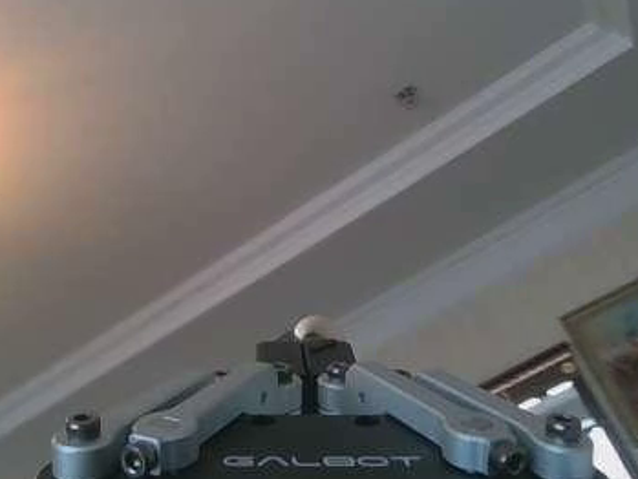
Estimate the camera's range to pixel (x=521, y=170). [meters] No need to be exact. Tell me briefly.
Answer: Estimated at 3.1 metres.
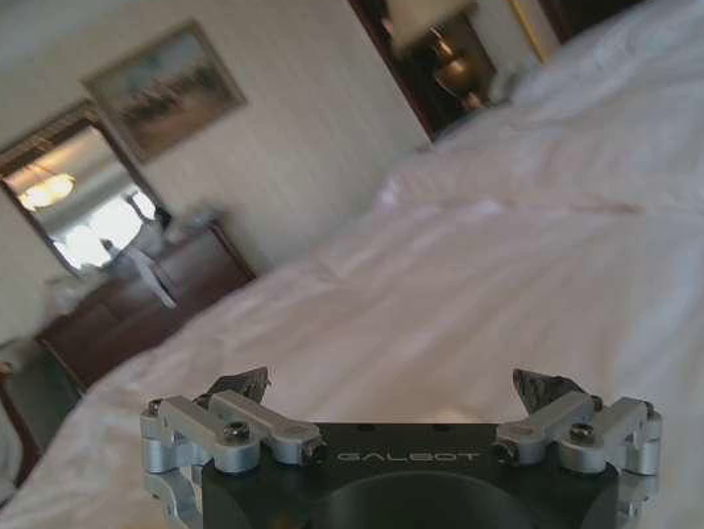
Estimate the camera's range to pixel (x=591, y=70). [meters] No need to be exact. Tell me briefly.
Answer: Estimated at 1.4 metres.
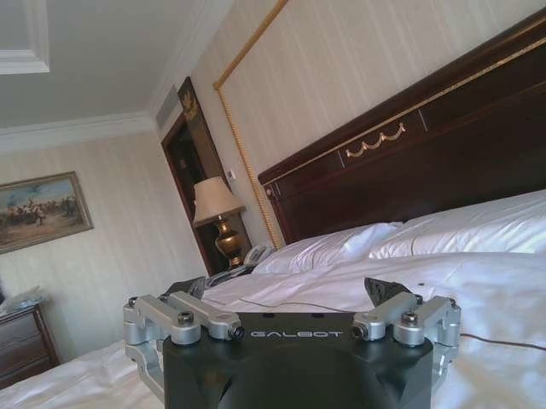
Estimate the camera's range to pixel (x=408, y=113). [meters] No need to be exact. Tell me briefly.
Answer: Estimated at 1.4 metres.
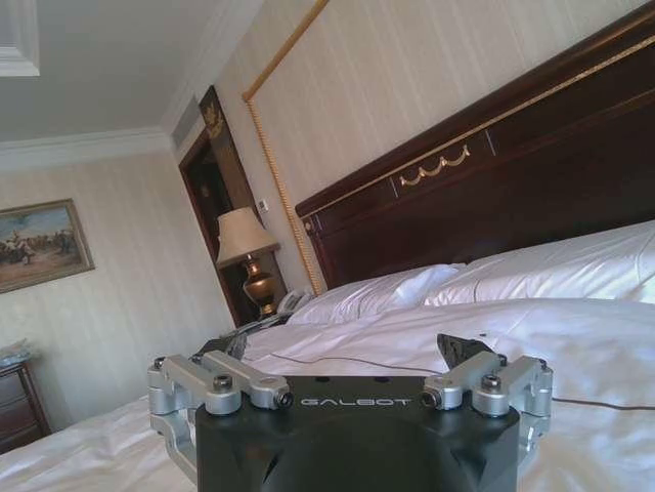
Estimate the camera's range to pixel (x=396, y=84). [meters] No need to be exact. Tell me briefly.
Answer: Estimated at 1.7 metres.
